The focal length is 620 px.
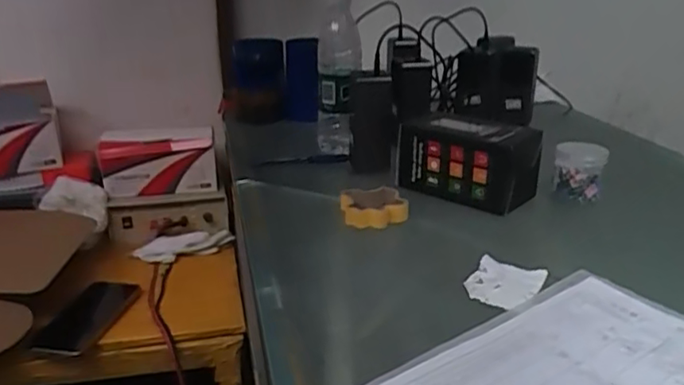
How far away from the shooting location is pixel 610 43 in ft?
4.165

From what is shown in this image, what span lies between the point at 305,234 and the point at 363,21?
17.55 inches

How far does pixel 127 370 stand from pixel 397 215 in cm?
42.0

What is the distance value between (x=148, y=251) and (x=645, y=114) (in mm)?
1091

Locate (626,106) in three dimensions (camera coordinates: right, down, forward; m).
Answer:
(0.619, -0.188, 1.349)

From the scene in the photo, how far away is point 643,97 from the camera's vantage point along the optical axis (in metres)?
1.355

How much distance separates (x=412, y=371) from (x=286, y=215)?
0.363 metres

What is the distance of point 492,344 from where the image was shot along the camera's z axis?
47.2 centimetres

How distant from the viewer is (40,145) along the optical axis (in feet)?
3.242

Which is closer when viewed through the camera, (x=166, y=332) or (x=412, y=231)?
(x=412, y=231)

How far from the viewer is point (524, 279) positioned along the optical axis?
566 mm

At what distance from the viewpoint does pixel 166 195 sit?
106.5 centimetres

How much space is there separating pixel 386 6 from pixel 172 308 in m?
0.606

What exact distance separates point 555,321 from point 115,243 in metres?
0.747

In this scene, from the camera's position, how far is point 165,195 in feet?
3.492

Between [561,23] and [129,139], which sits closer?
[129,139]

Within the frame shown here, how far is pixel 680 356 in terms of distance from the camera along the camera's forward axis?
457 millimetres

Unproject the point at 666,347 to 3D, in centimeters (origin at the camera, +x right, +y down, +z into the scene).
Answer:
(24.4, 11.7, 46.7)

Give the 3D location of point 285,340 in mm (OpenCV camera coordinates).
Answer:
(-48, 127, 531)

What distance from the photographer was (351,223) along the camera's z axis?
0.687 metres

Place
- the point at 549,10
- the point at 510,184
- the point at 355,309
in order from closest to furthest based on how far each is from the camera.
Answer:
the point at 510,184, the point at 355,309, the point at 549,10

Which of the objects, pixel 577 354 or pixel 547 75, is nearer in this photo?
pixel 577 354

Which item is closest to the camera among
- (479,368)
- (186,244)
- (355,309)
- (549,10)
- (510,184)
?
(479,368)
